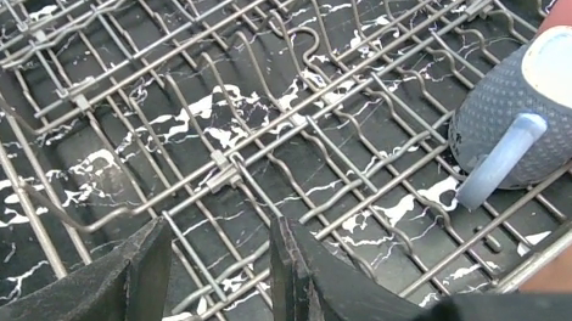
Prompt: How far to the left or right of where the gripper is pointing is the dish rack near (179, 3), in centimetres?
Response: left 4.4

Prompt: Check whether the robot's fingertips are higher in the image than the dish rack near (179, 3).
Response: no

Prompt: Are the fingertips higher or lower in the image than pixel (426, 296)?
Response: higher

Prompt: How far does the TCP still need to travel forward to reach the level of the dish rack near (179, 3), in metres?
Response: 0.289

